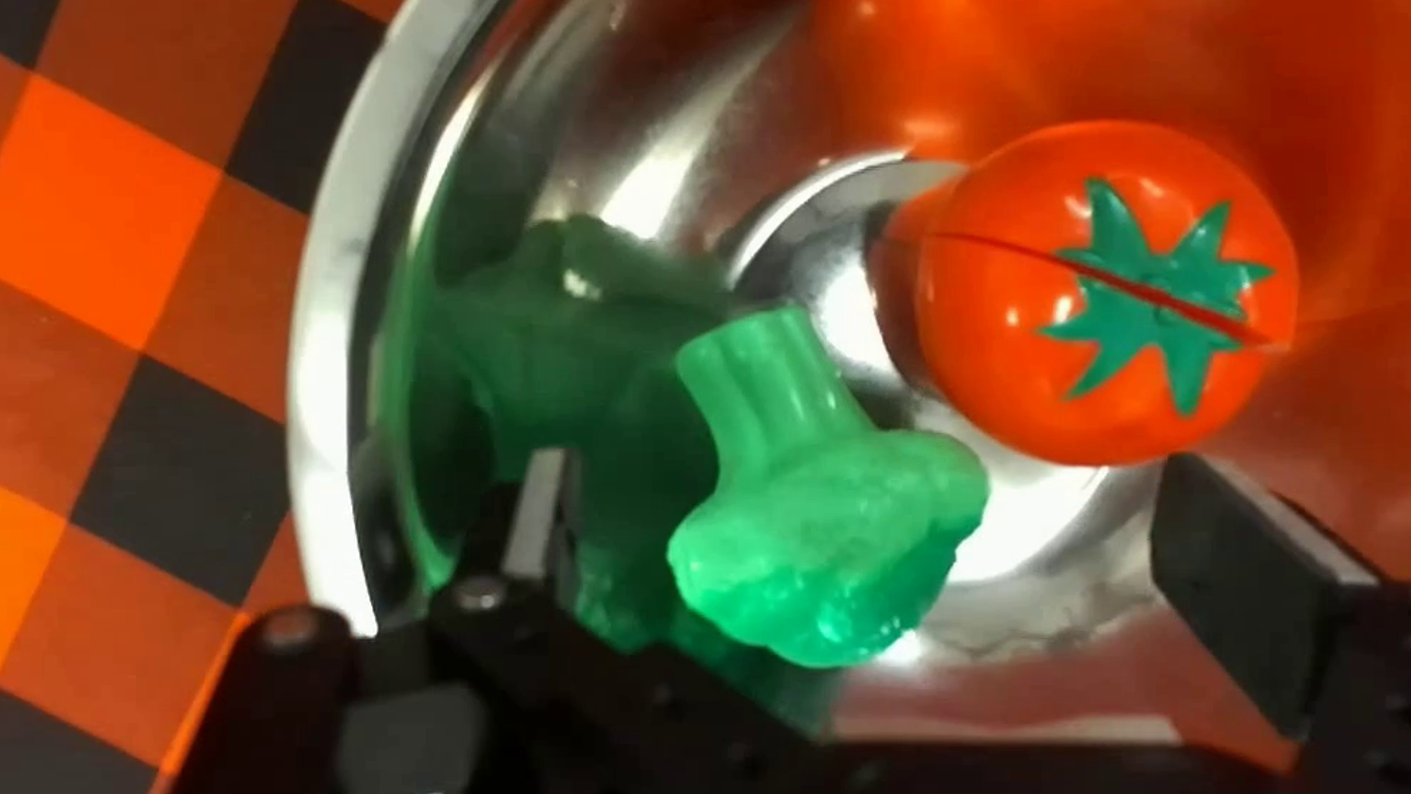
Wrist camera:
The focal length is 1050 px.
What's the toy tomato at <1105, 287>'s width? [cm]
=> about 5.4 centimetres
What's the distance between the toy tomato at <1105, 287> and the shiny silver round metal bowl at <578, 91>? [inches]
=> about 3.3 inches
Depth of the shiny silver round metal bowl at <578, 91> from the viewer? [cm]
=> about 16.1 centimetres
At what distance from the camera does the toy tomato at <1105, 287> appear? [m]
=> about 0.154 metres
